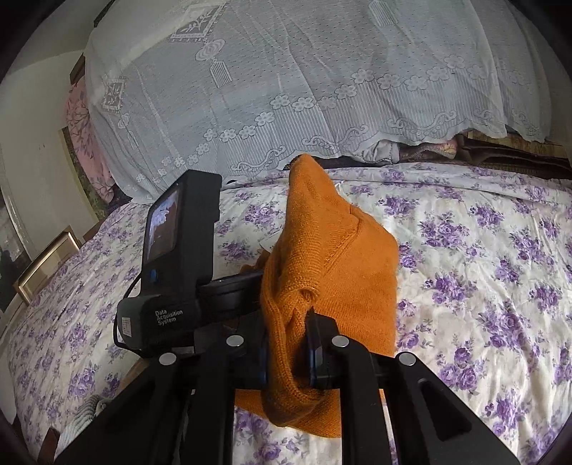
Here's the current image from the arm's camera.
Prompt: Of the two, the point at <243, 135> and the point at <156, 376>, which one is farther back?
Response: point at <243, 135>

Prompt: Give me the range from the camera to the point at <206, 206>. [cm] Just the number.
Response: 13.3

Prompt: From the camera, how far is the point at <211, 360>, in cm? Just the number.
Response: 6.5

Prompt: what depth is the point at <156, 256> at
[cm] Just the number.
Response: 13.1

